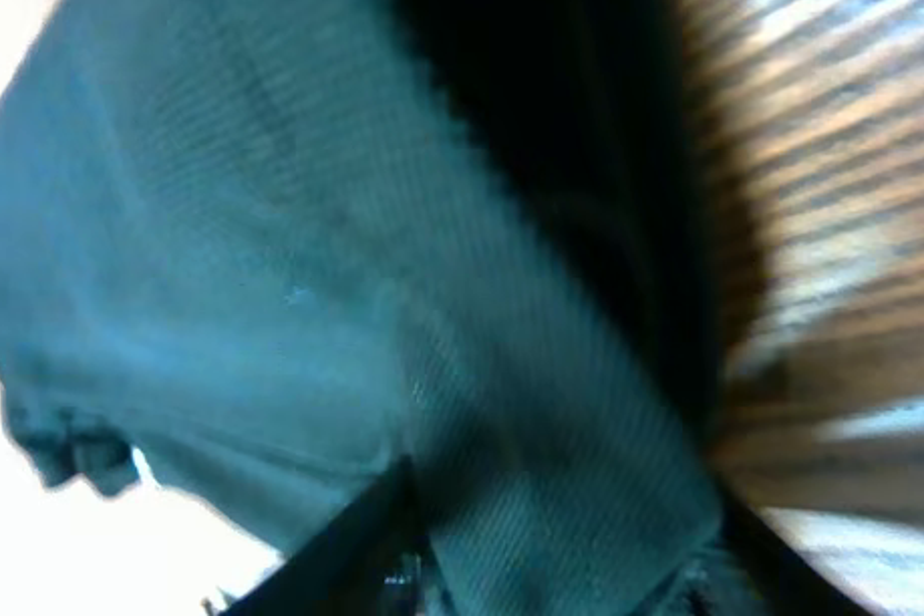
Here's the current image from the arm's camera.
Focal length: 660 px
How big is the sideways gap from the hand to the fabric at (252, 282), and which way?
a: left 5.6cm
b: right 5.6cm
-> a
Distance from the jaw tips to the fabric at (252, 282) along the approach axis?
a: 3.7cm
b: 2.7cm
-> a
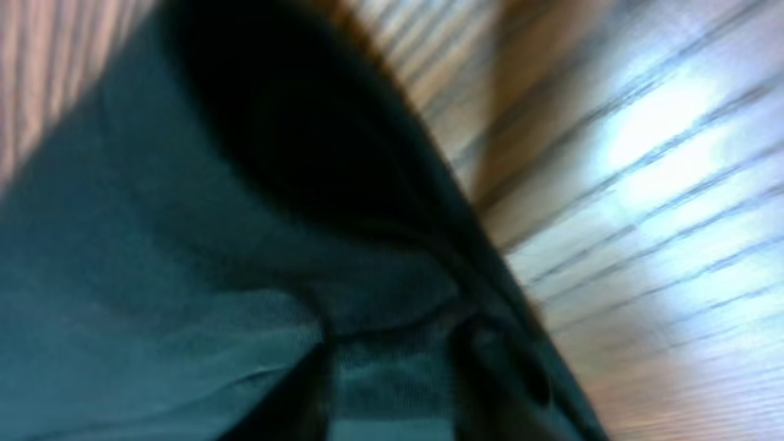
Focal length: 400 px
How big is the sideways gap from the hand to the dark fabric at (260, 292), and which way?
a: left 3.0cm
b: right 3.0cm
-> a
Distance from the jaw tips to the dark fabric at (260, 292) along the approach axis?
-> 0.6cm
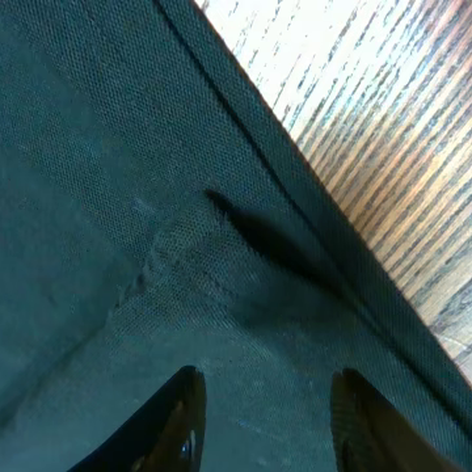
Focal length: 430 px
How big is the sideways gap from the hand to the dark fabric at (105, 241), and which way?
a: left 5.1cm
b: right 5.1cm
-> a
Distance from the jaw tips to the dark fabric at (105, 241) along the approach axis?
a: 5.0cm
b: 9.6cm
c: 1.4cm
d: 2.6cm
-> a
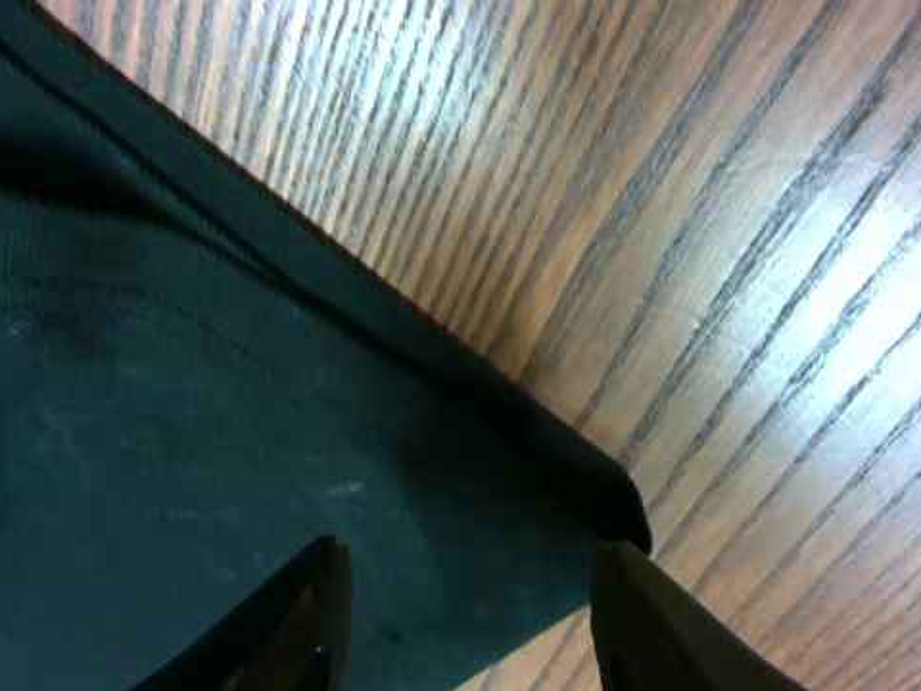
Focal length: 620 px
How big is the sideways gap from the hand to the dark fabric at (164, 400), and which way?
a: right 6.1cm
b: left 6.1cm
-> b
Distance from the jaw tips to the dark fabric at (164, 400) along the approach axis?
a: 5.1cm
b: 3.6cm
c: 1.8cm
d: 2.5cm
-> b
